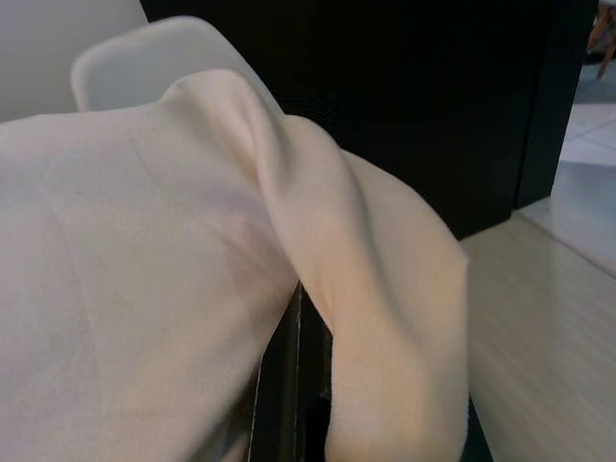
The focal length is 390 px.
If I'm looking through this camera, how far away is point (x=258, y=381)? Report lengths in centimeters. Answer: Approx. 6.9 cm
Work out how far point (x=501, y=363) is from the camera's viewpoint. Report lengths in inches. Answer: Approx. 34.2 in
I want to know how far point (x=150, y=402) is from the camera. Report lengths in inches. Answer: Approx. 2.9 in
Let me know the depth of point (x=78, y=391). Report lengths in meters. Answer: Approx. 0.076 m
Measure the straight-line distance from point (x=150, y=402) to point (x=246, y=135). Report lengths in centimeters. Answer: Approx. 7.7 cm
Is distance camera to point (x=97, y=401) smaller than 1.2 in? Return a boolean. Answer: False
